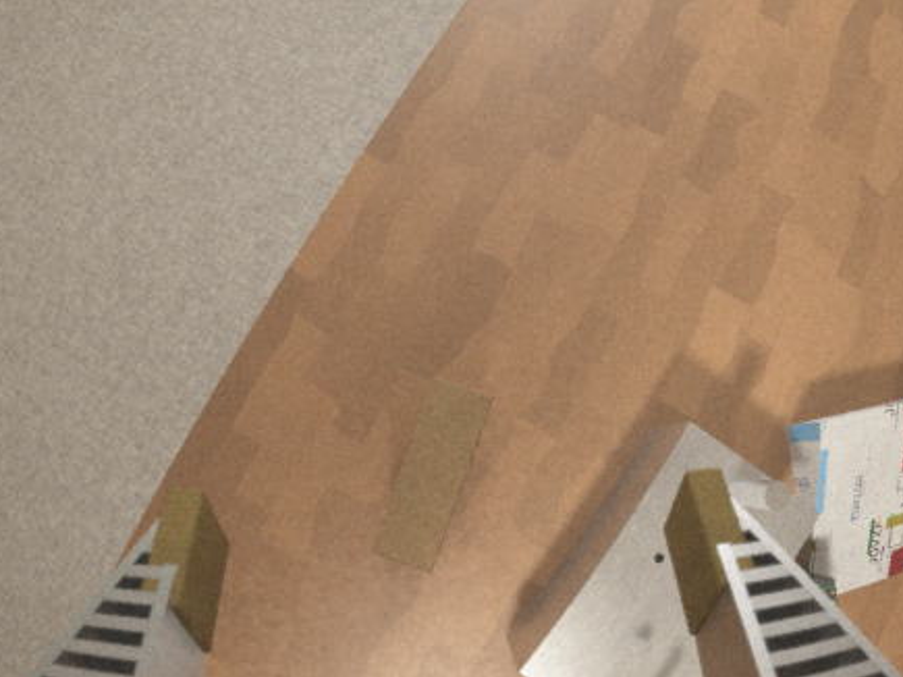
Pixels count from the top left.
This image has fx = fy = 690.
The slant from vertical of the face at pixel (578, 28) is 90 deg.
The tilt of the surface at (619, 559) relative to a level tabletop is 1 deg.
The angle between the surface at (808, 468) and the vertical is 1 deg.
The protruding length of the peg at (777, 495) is 5 cm.
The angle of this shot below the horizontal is 80 deg.
